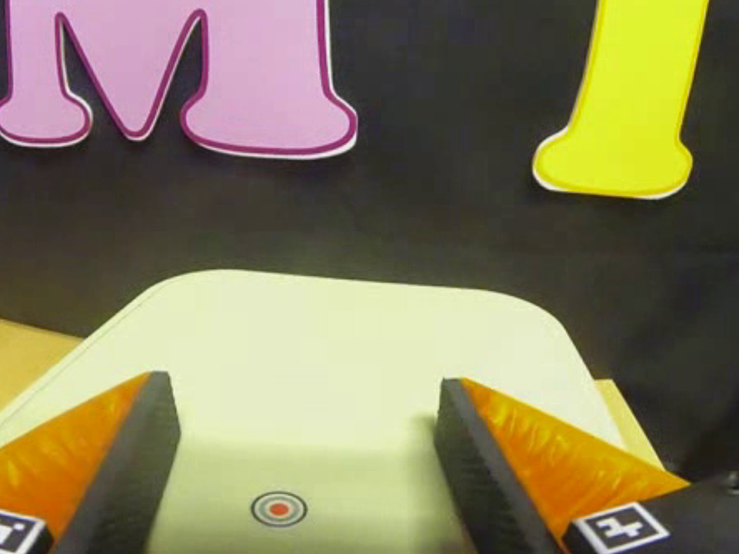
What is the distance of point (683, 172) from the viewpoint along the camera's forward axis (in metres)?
0.419

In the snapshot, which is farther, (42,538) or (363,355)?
(363,355)

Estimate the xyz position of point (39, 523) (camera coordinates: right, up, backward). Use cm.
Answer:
(-5.4, -5.3, -7.2)

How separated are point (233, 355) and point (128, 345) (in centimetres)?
4.5

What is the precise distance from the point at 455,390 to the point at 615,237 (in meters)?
0.370

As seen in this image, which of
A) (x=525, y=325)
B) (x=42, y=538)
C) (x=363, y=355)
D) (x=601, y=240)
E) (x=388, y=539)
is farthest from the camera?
(x=601, y=240)

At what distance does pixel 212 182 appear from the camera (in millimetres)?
451

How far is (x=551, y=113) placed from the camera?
399 millimetres

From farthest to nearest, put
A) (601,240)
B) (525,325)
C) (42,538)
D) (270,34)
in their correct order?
(601,240) → (270,34) → (525,325) → (42,538)

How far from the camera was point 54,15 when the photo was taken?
0.354m

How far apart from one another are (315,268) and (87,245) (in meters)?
0.247

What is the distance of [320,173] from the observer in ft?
1.448

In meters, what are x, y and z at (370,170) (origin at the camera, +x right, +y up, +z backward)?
(0.001, 0.100, -0.437)

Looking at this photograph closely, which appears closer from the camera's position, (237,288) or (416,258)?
(237,288)

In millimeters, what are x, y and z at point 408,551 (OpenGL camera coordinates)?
(13, -84, -125)

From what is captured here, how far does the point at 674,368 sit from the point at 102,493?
62.6 cm

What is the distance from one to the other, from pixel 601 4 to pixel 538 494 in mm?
400

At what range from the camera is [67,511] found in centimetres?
8.2

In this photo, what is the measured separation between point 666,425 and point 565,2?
593 millimetres

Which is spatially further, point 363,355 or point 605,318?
point 605,318

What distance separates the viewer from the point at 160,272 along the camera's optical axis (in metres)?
0.525

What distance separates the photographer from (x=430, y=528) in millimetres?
133

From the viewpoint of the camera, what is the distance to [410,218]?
462 mm
